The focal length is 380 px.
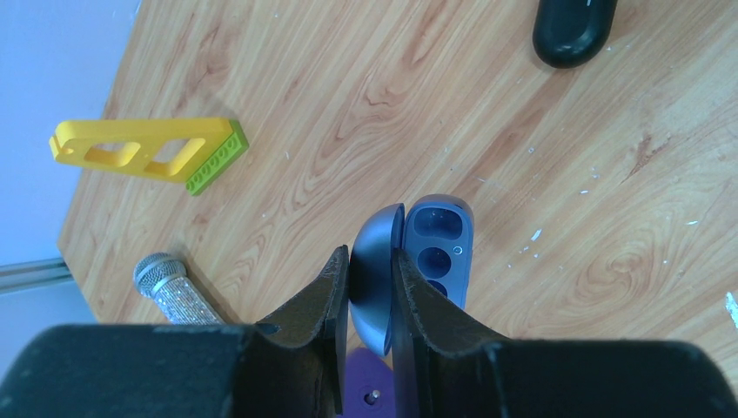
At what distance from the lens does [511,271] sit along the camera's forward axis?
250 millimetres

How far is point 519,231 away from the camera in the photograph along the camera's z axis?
0.246m

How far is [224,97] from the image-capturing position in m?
0.379

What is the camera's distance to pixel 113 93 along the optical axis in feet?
1.593

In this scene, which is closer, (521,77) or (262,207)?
(521,77)

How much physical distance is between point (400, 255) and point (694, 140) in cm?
18.1

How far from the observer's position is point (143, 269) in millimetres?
392

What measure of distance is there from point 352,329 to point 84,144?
0.828ft

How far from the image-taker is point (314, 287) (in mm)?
100

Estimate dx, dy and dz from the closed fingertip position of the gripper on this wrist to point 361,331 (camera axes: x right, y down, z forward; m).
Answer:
(-0.004, 0.027, -0.009)

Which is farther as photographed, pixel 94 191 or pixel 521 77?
pixel 94 191

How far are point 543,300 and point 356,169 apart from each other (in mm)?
167

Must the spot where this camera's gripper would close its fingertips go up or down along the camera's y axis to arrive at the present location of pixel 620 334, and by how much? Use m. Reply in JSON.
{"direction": "down", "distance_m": 0.055}

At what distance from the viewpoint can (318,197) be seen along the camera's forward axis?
328 mm

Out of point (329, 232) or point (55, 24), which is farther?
point (55, 24)

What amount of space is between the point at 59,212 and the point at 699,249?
29.72 inches

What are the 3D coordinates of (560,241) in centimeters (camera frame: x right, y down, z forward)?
(11.5, 1.8, 23.4)

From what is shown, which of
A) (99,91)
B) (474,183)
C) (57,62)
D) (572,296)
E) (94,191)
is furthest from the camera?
(94,191)

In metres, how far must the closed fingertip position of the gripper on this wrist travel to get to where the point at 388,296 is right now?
0.022

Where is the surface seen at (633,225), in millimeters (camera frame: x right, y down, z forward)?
(148, 7, 214)

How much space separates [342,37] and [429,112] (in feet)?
0.333

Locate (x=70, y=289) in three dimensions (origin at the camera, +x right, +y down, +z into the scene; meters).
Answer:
(-0.506, 0.128, 0.618)

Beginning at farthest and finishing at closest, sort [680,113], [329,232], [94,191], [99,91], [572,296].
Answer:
[94,191]
[99,91]
[329,232]
[572,296]
[680,113]

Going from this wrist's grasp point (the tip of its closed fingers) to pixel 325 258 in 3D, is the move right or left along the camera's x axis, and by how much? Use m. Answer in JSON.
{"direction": "left", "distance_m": 0.042}

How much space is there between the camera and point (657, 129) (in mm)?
205

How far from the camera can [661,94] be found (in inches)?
8.00

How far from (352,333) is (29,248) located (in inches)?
22.83
